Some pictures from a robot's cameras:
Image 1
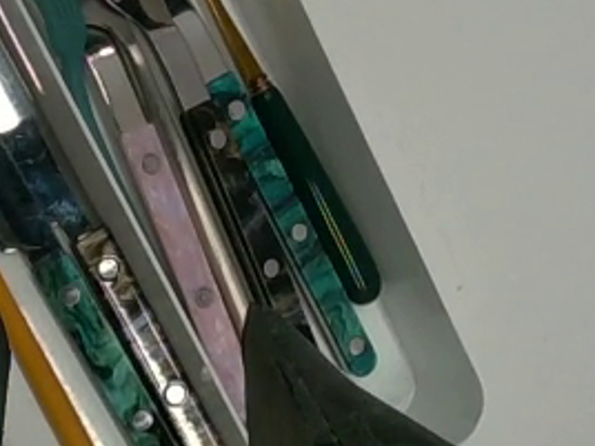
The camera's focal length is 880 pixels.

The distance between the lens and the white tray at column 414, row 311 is 31.3 centimetres.
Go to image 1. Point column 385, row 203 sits 29.0 centimetres from the camera.
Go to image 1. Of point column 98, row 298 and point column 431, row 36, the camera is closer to point column 98, row 298.
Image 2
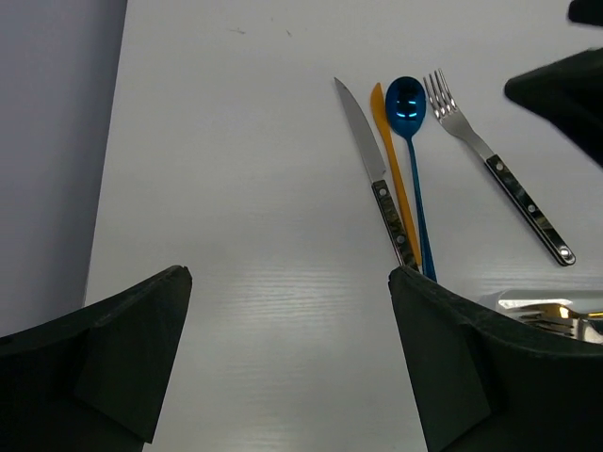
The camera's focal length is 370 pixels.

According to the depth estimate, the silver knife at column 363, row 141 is 35.4 centimetres from the camera.
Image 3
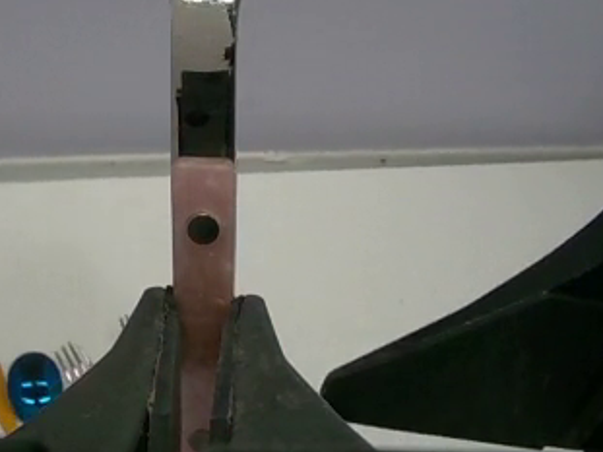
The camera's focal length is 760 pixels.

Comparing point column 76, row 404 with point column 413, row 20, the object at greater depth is point column 413, row 20.
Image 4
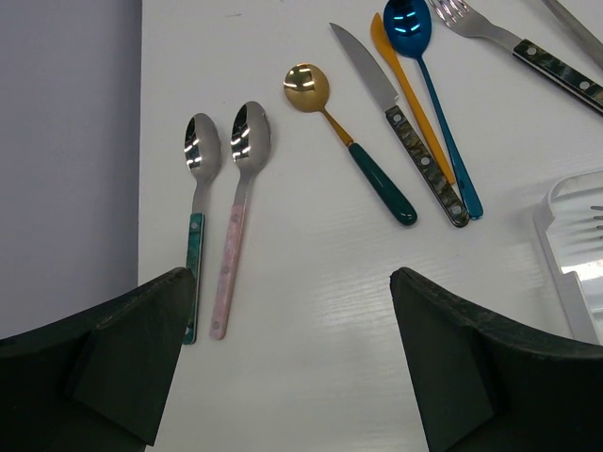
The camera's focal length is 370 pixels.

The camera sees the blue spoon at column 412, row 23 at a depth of 31.2 centimetres.
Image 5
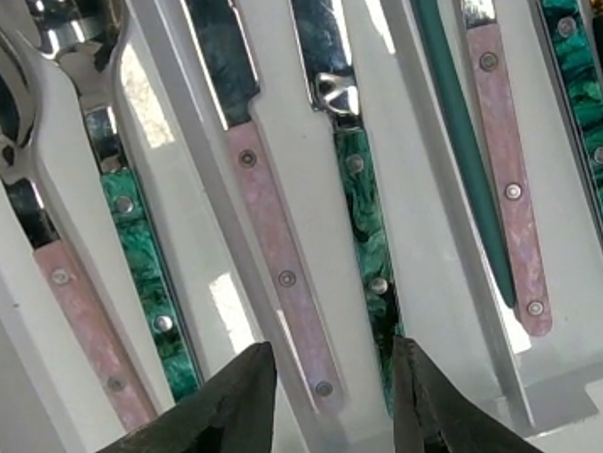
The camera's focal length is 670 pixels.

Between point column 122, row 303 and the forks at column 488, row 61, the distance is 16.3 centimetres.
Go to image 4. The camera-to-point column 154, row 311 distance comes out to 11.4 centimetres.
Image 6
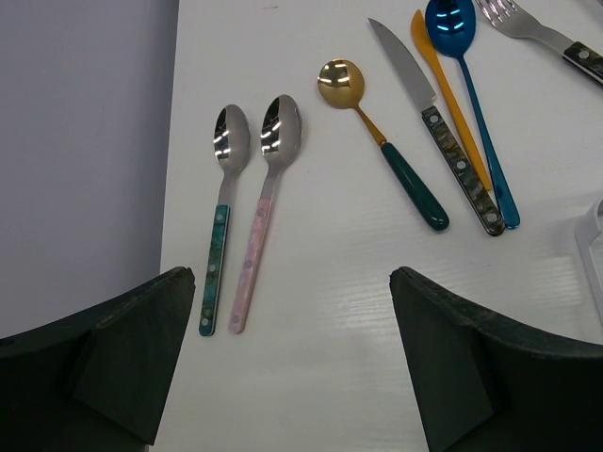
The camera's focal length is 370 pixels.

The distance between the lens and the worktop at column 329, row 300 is 28.8 centimetres.
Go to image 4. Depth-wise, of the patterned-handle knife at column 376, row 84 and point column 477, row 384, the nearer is point column 477, row 384.
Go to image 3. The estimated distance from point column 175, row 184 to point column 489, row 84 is 83.9 centimetres.
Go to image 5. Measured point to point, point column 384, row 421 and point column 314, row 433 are 2.8 centimetres apart.
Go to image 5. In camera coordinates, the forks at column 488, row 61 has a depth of 23.0 centimetres.
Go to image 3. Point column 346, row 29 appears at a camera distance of 77.7 centimetres.
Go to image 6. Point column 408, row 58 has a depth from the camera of 32.4 centimetres.
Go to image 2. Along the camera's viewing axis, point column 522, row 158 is 34.5 centimetres out.
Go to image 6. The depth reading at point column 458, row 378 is 8.5 centimetres.
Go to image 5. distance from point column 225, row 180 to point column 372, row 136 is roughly 5.6 centimetres
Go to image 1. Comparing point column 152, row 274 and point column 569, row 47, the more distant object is point column 569, row 47.
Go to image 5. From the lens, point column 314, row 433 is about 26.6 centimetres away.
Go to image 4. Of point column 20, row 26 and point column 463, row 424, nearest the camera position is point column 463, row 424.
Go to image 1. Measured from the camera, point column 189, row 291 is 27.7 centimetres away.
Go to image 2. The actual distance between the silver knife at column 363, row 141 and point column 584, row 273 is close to 22.5 centimetres.
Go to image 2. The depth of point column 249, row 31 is 39.6 centimetres.
